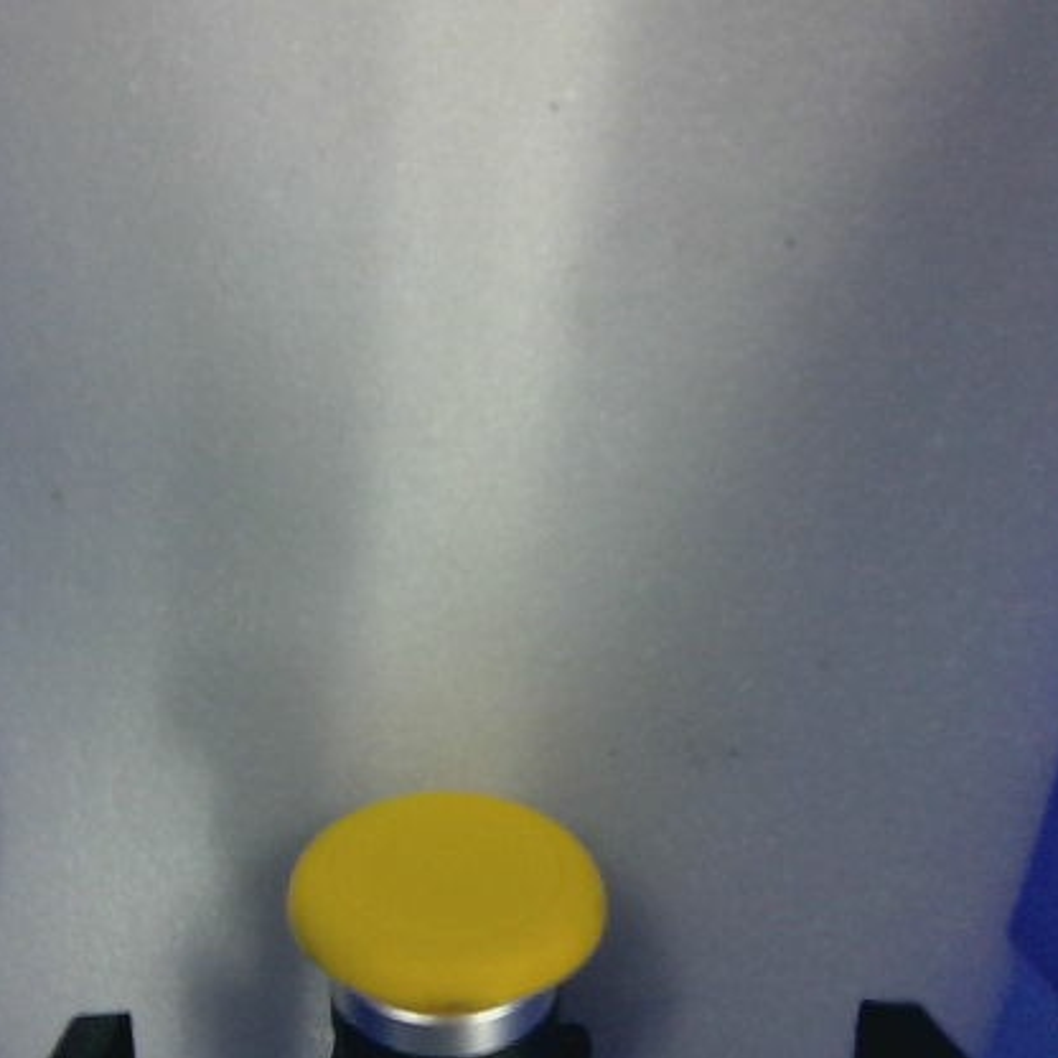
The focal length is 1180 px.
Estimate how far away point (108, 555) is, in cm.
15.4
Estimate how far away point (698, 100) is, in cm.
13.7
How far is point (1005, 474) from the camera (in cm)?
15.1
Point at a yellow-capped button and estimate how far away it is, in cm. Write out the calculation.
Location: (443, 904)
Opposite edges: (288, 905), (604, 905)
Size in the image = 604 - 288 = 316 px
True size ≈ 3.9 cm
Depth = focal length · true size / size in the image = 1180 · 3.9 / 316 = 14.6 cm
